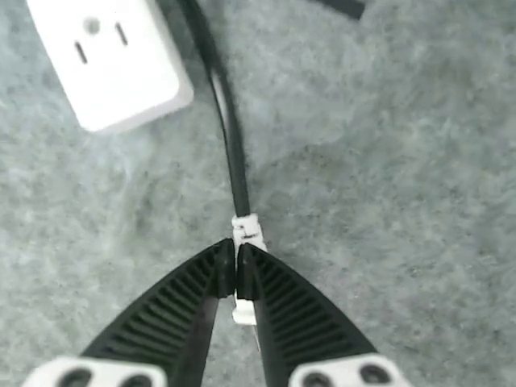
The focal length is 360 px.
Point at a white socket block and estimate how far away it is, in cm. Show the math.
Location: (114, 57)
Edge pixels: (57, 74), (167, 27)
Span in pixels = √((167 − 57)² + (74 − 27)²) = 120 px
Actual span ≈ 3.2 cm
Depth = focal length × actual span ÷ span in pixels = 360 × 3.2 ÷ 120 = 9.6 cm
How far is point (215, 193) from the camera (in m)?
0.129
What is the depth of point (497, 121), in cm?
12.3
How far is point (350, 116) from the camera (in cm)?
12.2
